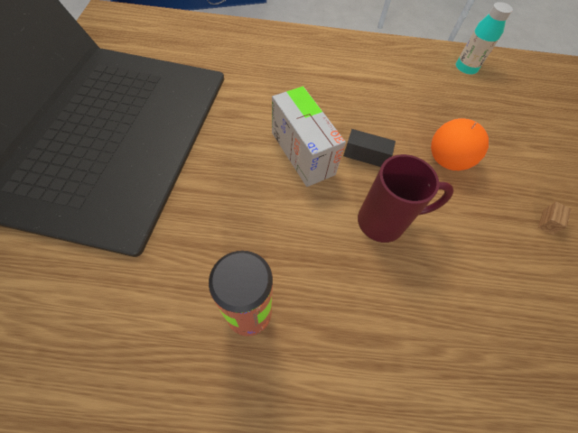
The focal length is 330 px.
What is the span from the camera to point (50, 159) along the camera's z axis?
0.457 m

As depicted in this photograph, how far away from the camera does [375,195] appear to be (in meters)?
0.379

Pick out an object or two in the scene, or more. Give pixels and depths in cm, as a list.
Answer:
- bottle [484, 39]: 55.6 cm
- can [243, 291]: 26.2 cm
- block [368, 148]: 47.3 cm
- laptop [90, 130]: 48.5 cm

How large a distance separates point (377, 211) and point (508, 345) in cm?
22.0

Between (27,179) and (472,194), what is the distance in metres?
0.627

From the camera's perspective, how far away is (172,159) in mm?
469

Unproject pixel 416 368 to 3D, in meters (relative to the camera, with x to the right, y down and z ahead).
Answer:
(0.144, 0.171, 0.366)

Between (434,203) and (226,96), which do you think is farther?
(226,96)

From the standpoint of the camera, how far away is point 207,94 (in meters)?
0.535

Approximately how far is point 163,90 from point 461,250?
1.682 ft

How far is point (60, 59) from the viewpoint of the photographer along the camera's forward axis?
20.29 inches

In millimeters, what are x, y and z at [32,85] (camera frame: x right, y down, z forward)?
(-378, -194, 480)

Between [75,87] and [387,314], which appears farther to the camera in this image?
[75,87]

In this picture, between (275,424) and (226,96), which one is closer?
(275,424)

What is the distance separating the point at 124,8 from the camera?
0.652 metres

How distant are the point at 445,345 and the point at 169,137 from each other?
46.4 centimetres

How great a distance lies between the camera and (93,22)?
0.627 metres

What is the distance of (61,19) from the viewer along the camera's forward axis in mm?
517
